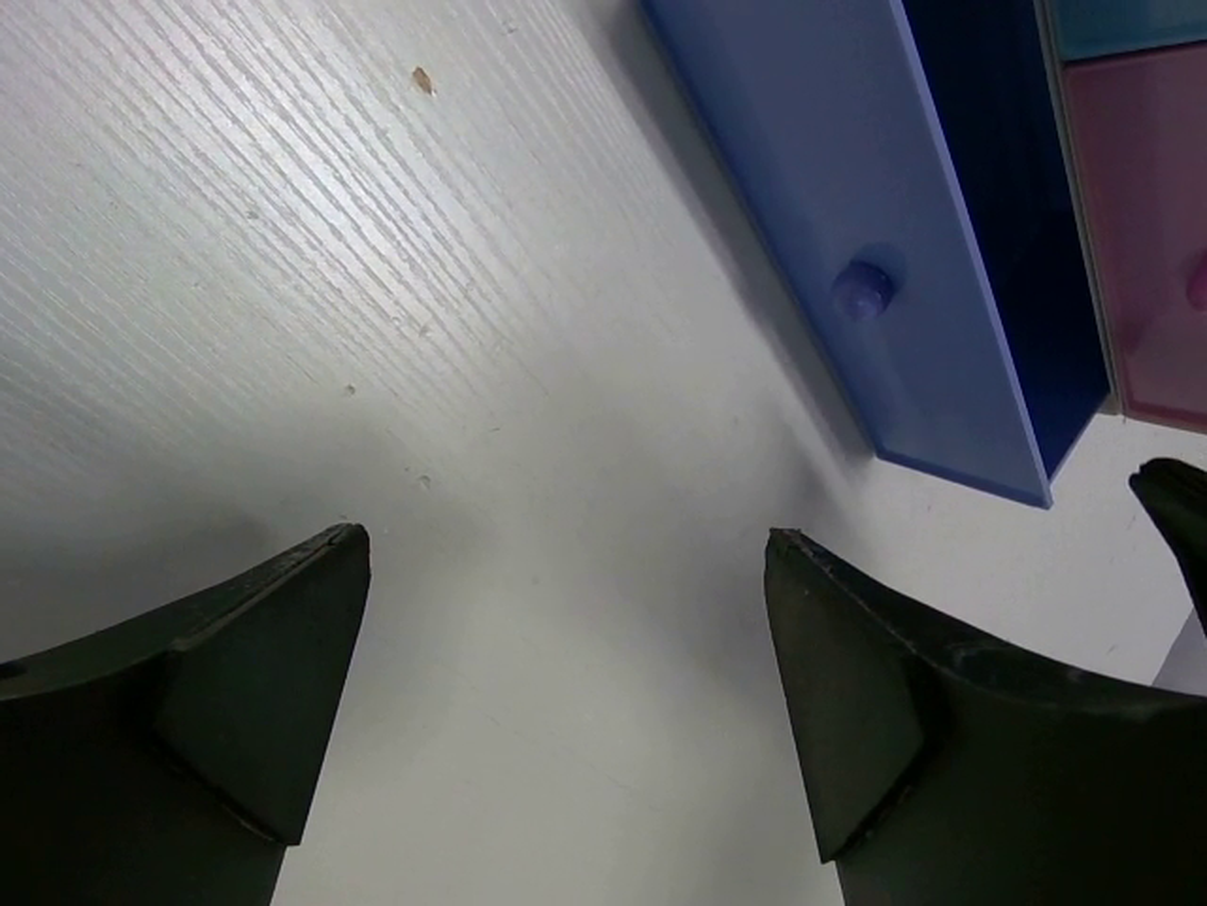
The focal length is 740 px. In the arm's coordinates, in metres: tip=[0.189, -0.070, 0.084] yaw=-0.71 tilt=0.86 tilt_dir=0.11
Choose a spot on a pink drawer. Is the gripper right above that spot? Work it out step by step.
Pink drawer: pixel (1138, 108)
Going straight down, the gripper lands at: (405, 458)
Gap right in the image ~ 0.168 m
Gap up in the image ~ 0.092 m
Image right, in the arm's axes = (cos(yaw), sin(yaw)) = (cos(-0.71), sin(-0.71)) = (0.758, -0.652)
Image up, in the arm's axes = (-sin(yaw), cos(yaw)) = (0.652, 0.758)
Move = gap right * image right + gap up * image up = 0.168 * (0.758, -0.652) + 0.092 * (0.652, 0.758) = (0.187, -0.040) m
Goal = tip + move = (0.189, -0.070) + (0.187, -0.040) = (0.376, -0.110) m
Length of the move = sqrt(0.187**2 + (-0.040)**2) = 0.191 m
Lined up (within 0.02 m)? 0.191 >= 0.02, so no
